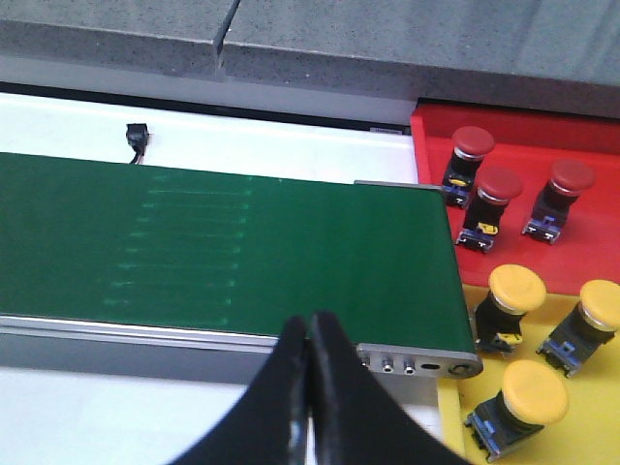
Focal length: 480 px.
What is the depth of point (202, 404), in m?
0.338
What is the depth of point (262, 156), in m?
0.521
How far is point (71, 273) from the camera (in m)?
0.321
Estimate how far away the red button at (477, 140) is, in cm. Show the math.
Physical size ≈ 3.6 cm
Endpoints: (452, 140), (493, 140)
Size in pixels = 493 - 452 = 41 px
Distance = focal length × physical size / size in pixels = 480 × 3.6 / 41 = 42.1 cm
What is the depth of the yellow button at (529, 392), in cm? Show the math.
Physical size ≈ 3.6 cm
Endpoints: (503, 392), (567, 392)
Size in pixels = 567 - 503 = 64 px
Distance = focal length × physical size / size in pixels = 480 × 3.6 / 64 = 27.0 cm
